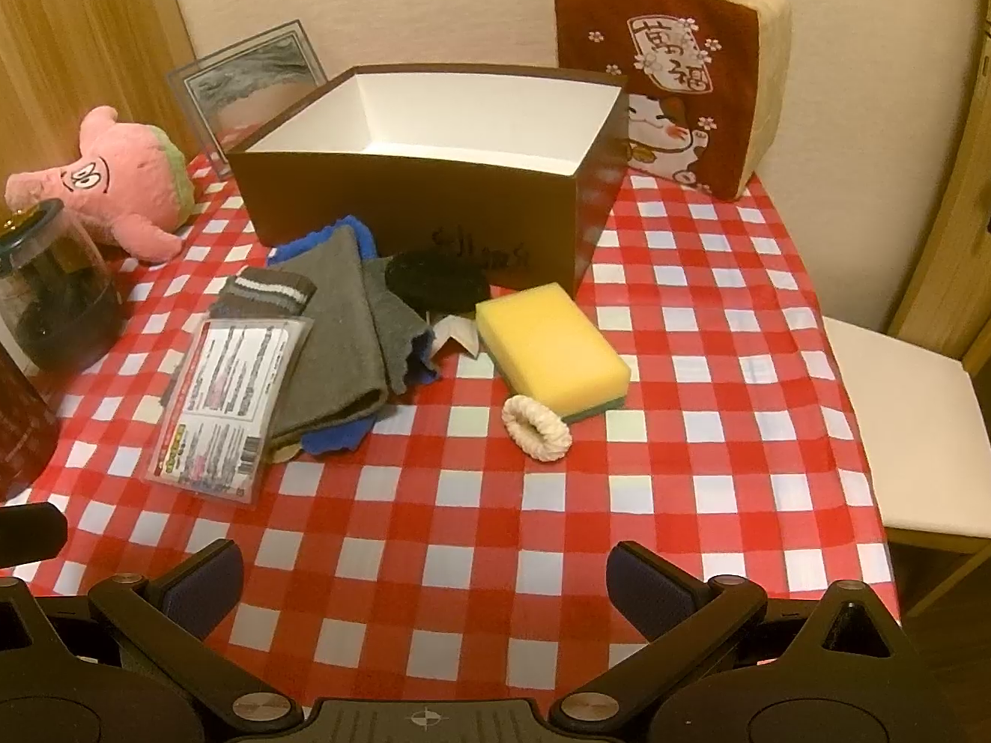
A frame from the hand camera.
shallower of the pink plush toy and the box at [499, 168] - The box
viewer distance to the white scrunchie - 0.339 m
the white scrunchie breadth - 0.050 m
